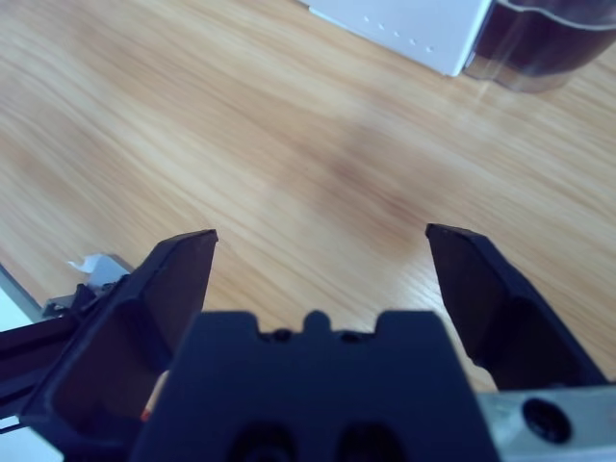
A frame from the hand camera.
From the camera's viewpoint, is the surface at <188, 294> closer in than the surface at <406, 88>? Yes.
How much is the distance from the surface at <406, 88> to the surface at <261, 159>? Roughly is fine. 12 cm.
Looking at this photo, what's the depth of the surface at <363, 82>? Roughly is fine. 22 cm.
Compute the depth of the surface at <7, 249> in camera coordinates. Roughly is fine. 32 cm.
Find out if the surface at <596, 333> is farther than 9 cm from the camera Yes.
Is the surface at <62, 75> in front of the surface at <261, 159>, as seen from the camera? No.
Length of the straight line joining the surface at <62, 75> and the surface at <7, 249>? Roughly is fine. 21 cm.
